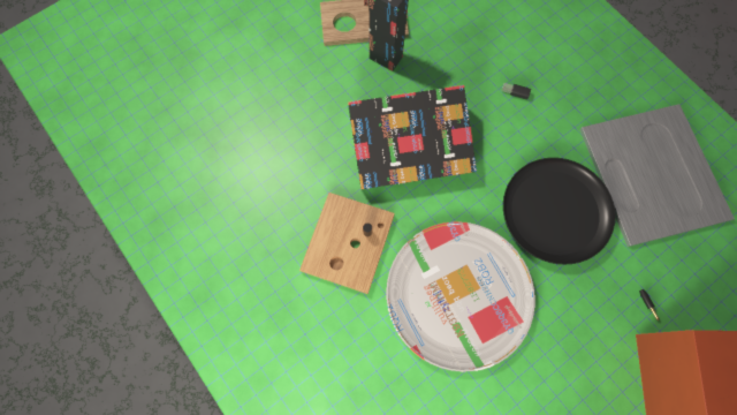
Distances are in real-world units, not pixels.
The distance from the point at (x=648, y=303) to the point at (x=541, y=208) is 8 inches.
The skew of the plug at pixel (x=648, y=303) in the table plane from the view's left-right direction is 68°.
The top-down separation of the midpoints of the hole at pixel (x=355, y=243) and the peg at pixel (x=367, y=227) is 1 inch.
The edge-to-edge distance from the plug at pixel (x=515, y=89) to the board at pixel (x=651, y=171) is 4 inches.
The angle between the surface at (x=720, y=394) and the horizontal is 0°.
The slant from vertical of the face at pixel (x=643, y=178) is 90°.
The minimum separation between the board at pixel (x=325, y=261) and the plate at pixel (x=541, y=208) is 6 inches.
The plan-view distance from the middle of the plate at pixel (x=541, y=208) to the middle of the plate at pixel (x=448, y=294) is 8 inches.
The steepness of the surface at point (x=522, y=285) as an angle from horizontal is 21°.
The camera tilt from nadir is 17°.
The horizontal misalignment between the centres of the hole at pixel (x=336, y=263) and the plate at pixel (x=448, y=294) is 7 inches.
